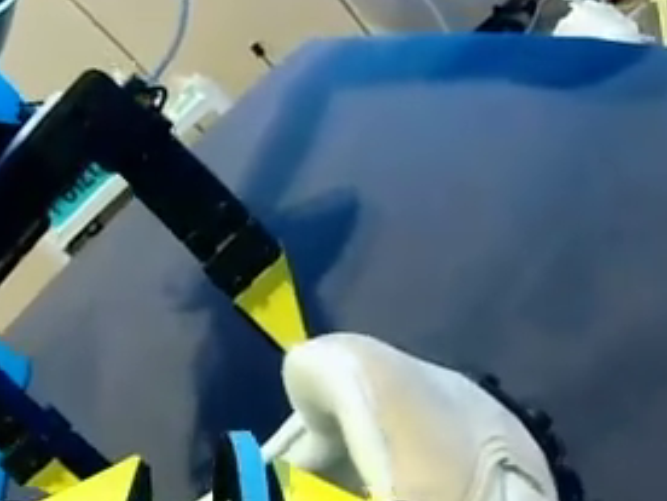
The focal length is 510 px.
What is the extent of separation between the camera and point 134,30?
1.781 meters

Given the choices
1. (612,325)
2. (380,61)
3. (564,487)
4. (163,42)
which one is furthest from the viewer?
(163,42)

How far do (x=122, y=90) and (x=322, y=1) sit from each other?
202.3 cm

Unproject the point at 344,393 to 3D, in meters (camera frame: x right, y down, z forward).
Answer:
(0.003, 0.030, 0.107)

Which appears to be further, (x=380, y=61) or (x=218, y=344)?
(x=380, y=61)

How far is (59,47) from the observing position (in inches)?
66.80

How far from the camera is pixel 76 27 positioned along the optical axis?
1.688m

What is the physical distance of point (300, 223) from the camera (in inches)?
16.31

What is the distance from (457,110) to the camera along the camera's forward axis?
386mm

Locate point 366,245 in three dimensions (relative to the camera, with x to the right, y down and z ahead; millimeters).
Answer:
(22, -3, 338)

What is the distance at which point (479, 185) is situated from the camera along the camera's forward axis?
1.014ft

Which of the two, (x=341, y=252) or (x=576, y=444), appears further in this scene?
(x=341, y=252)

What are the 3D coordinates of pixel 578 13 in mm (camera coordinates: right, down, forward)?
(883, -784, 1472)

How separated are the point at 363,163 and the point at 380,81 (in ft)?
0.487

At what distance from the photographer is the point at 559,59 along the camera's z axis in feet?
1.130

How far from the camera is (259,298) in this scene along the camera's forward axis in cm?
14.6

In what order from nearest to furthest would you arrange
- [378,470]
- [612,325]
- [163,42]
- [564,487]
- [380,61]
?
[378,470], [564,487], [612,325], [380,61], [163,42]

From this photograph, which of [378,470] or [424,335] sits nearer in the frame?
[378,470]

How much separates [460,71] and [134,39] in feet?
5.788

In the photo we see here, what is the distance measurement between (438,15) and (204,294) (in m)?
2.053

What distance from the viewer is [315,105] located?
0.594 m

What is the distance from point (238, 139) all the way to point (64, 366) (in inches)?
15.20

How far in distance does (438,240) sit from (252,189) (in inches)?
11.03
